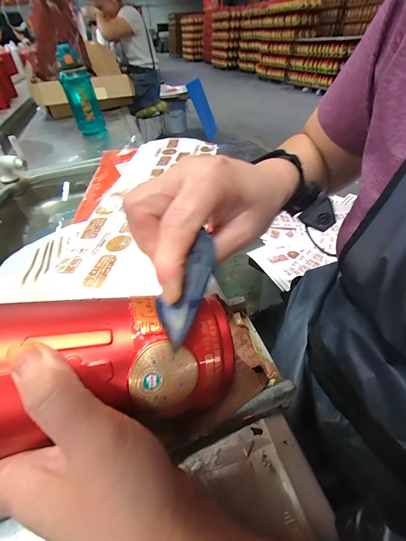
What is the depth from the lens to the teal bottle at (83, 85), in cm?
85.0
